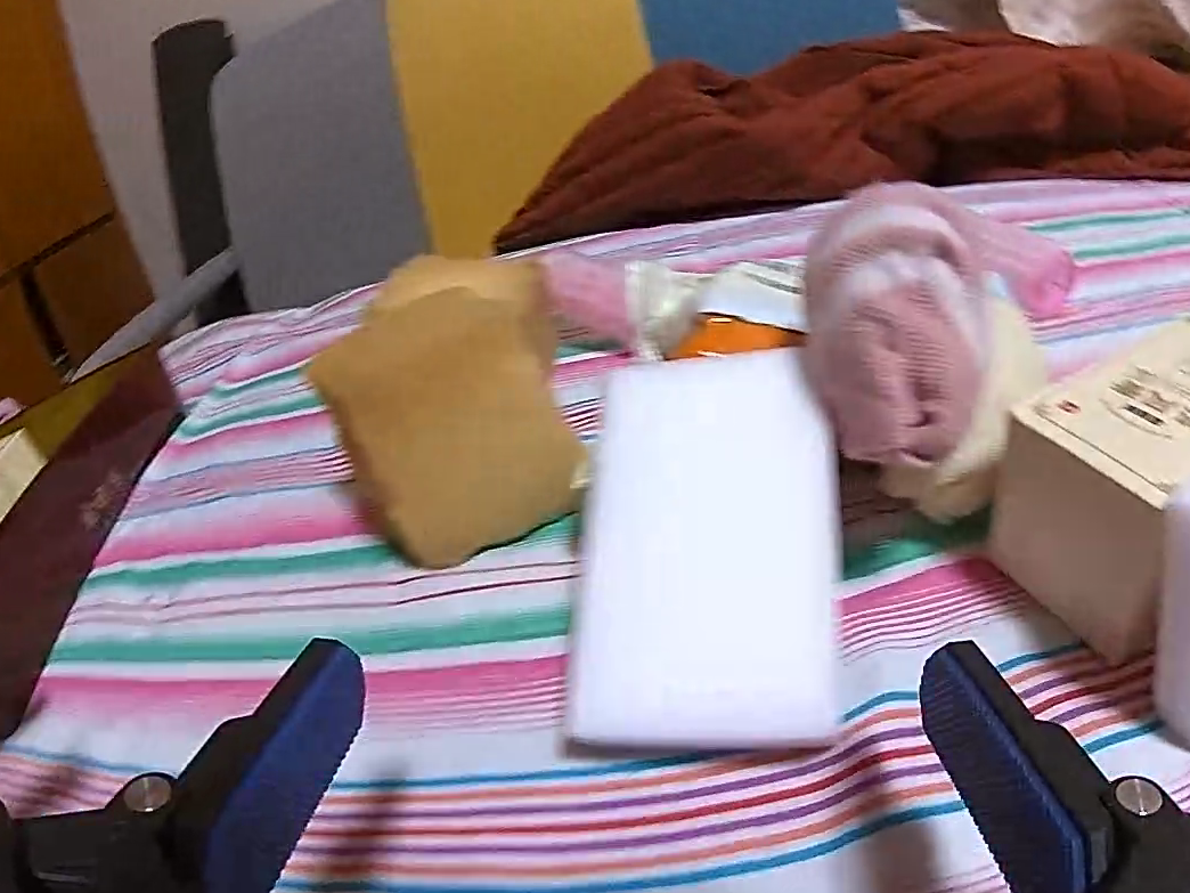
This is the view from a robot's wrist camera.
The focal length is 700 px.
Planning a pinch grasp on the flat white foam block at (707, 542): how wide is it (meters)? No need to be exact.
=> Probably around 0.06 m.
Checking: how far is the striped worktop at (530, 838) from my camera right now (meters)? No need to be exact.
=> It's about 0.14 m away.
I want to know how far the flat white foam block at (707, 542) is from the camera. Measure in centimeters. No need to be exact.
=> Maybe 16 cm.
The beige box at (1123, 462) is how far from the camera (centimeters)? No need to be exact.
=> About 13 cm.
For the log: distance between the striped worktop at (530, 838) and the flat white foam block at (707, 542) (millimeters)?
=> roughly 78 mm
